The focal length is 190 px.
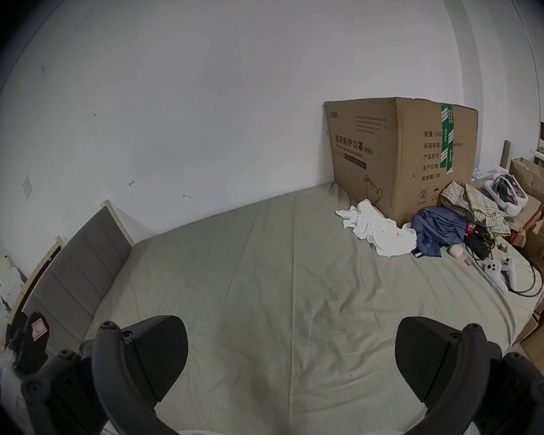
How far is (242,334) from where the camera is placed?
455 millimetres

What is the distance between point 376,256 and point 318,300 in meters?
0.26

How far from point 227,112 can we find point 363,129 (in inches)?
27.40

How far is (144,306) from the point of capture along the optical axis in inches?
24.58

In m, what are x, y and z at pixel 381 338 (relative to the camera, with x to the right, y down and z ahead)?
(0.258, 0.290, 0.342)

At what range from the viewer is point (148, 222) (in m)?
1.16

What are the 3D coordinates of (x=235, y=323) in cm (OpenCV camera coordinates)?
(-11.1, 30.4, 49.2)

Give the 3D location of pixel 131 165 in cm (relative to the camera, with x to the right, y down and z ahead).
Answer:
(-88.4, -33.3, 96.6)

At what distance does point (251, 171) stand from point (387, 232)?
80.1cm

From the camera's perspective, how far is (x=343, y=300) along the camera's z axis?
1.536 feet

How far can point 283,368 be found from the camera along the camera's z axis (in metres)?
0.35

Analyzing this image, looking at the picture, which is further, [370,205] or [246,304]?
[370,205]

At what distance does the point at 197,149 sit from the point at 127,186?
0.55m

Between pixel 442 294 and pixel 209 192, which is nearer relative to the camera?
pixel 442 294

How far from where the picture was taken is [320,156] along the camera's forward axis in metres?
1.10

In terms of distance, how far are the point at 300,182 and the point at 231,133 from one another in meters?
0.51

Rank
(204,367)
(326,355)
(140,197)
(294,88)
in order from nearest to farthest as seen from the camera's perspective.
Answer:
(326,355), (204,367), (294,88), (140,197)

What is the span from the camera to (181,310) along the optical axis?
57.2cm

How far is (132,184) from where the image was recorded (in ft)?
3.36

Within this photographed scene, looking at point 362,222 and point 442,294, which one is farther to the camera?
point 362,222

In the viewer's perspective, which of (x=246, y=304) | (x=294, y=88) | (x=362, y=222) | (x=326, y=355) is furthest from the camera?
(x=294, y=88)

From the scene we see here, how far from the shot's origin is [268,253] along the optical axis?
2.386ft

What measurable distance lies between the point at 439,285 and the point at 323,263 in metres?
0.39
